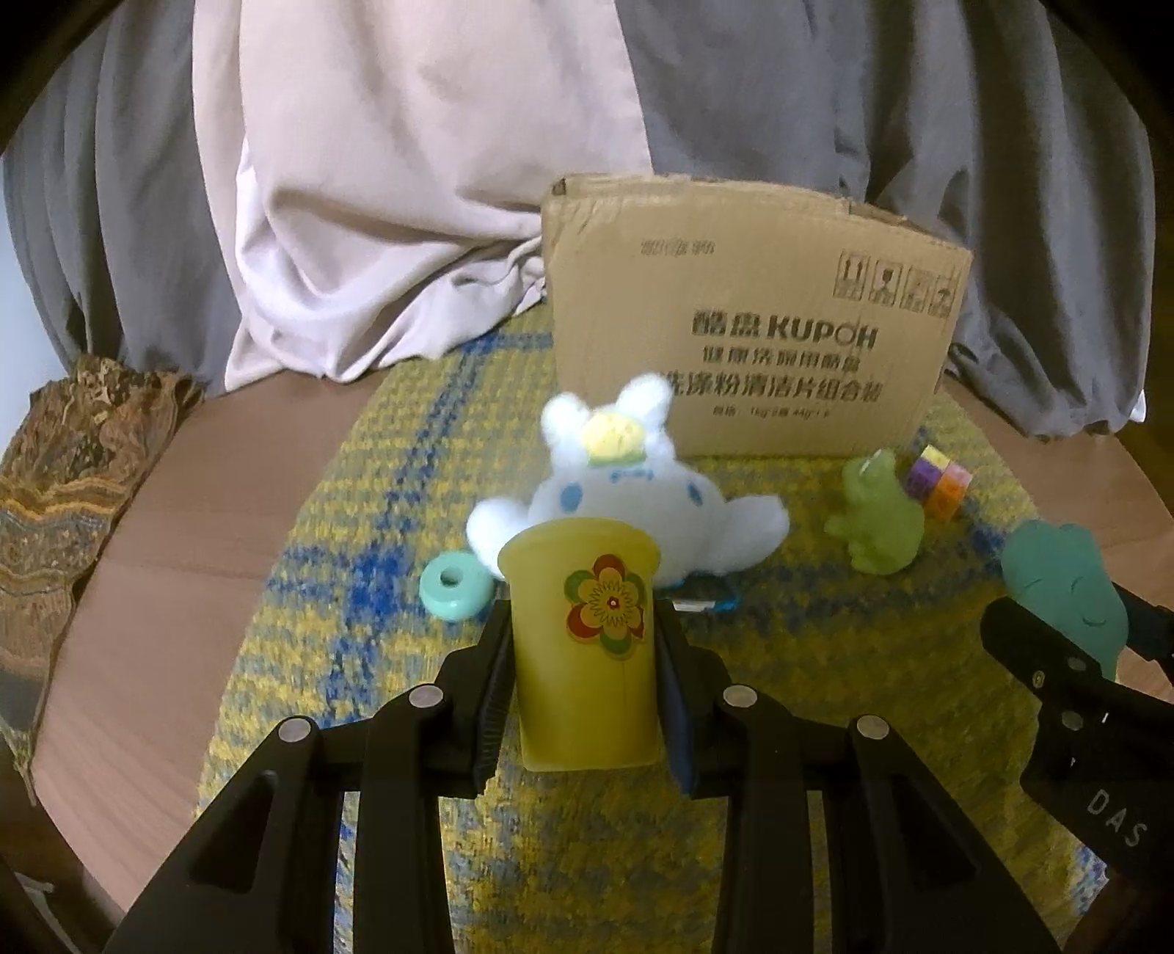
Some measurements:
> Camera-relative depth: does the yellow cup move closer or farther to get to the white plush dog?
farther
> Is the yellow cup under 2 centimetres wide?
no
